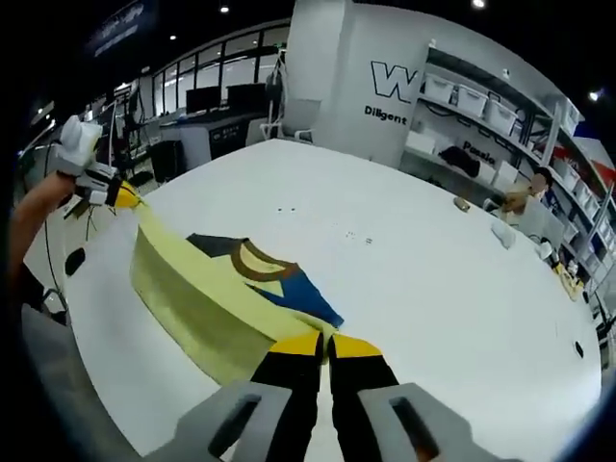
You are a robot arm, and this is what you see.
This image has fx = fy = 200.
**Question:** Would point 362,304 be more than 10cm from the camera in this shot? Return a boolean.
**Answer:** true

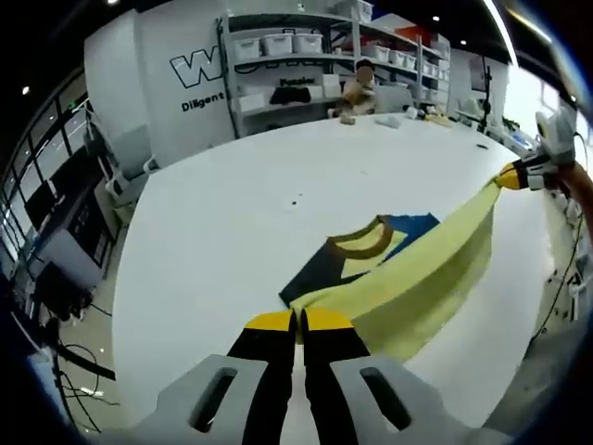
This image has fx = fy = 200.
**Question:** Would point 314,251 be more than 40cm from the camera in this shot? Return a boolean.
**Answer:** false

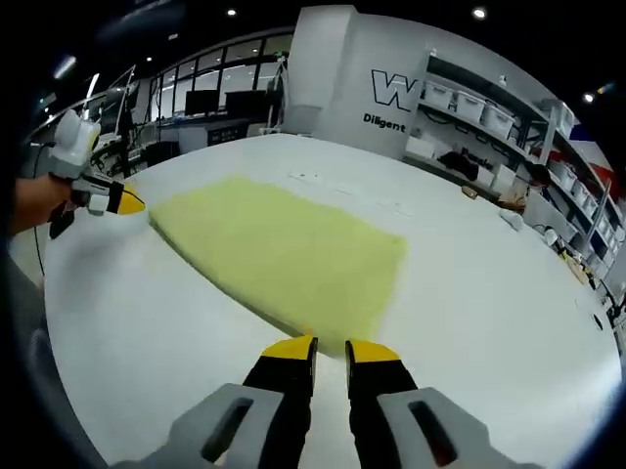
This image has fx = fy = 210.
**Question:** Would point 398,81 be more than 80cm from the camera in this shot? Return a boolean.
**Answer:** true

